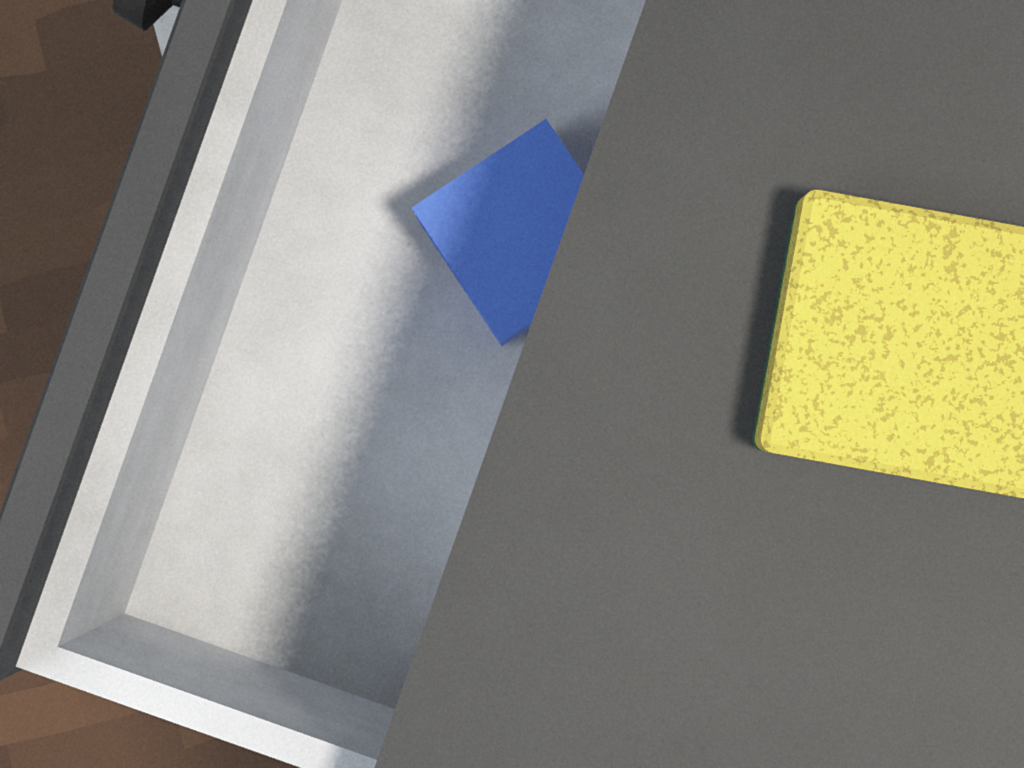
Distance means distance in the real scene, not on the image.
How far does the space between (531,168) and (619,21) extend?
7.0cm

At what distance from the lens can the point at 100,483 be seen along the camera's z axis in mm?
693

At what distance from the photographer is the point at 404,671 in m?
0.814

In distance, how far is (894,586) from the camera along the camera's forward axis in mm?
650

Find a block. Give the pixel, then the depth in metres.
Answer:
(505, 226), 0.771 metres

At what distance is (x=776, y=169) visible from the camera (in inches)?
25.64

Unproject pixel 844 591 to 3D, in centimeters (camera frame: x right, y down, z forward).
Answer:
(7.7, 4.8, 65.0)

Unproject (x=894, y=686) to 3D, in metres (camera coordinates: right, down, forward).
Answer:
(0.089, 0.070, 0.650)

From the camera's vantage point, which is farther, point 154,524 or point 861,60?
point 154,524

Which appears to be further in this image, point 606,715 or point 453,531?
point 453,531

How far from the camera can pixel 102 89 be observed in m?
1.759

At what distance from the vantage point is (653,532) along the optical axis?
2.133 ft

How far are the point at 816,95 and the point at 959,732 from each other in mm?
151

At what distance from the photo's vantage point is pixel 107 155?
1.758 m

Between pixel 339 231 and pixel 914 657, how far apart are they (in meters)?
0.244

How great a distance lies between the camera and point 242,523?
814 mm

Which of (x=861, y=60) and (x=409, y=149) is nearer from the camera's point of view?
(x=861, y=60)

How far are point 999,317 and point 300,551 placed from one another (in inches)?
10.32
